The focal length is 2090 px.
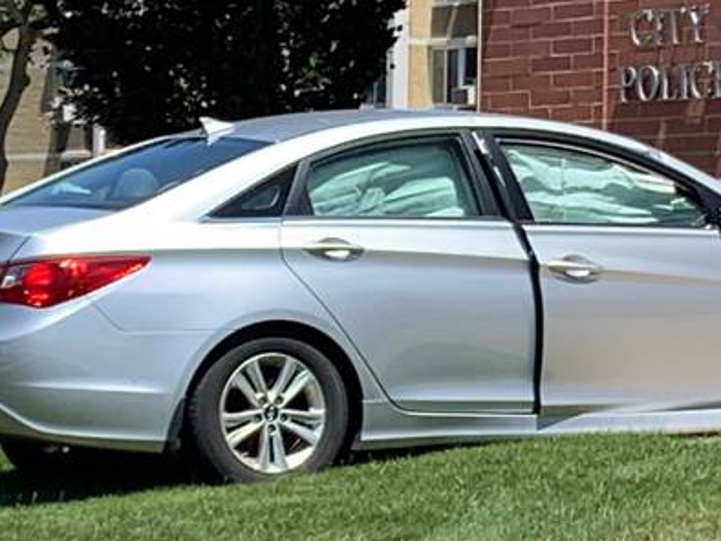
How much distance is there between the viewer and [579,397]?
332 inches

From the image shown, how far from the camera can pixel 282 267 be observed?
7.89 metres

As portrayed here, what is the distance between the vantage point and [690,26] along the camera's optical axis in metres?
13.5

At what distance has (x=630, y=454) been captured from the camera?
7525 mm

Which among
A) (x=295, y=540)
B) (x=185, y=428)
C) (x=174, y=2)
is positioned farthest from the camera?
(x=174, y=2)

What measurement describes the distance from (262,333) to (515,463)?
109cm

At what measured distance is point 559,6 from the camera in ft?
46.5

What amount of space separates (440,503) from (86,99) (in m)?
8.88

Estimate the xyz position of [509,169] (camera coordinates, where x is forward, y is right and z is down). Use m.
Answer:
(8.55, 0.61, -0.42)

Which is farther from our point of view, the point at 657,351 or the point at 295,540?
the point at 657,351

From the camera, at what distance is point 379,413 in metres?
8.08

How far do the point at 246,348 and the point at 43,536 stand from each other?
117 centimetres

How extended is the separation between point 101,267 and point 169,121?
698cm

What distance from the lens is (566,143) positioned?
28.6 feet

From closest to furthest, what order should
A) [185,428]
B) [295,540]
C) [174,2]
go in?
[295,540]
[185,428]
[174,2]

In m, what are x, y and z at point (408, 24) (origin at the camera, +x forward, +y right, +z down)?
(59.80, 1.38, -7.06)

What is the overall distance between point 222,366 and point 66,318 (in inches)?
23.5

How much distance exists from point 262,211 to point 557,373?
1369mm

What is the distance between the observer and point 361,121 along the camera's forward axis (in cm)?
849

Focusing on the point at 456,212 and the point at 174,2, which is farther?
the point at 174,2

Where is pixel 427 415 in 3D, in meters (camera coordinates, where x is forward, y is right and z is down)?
(8.17, 0.26, 0.57)

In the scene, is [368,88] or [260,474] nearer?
[260,474]

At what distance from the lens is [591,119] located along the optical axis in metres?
14.1
